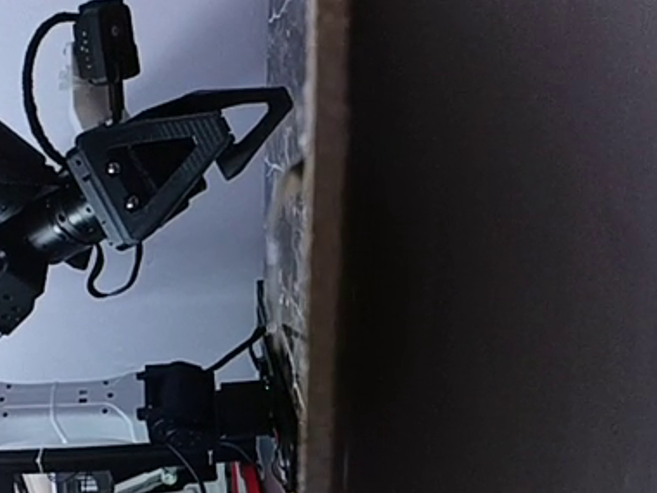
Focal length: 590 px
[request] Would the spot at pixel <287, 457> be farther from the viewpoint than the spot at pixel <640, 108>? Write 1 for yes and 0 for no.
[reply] 1
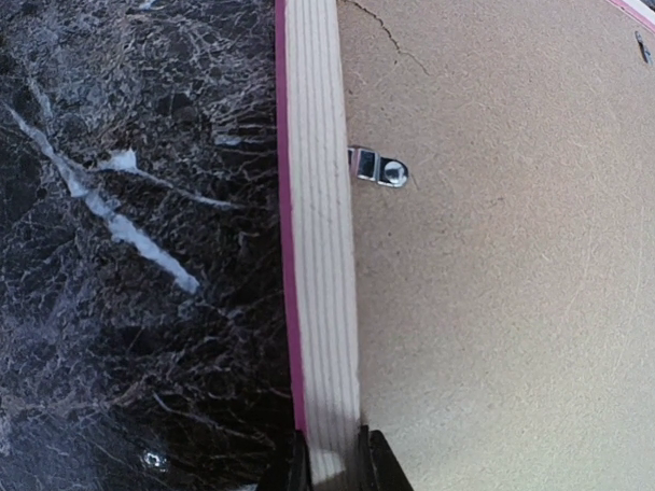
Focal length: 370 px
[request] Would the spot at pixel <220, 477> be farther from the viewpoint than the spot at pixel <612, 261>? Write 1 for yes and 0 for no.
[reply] 0
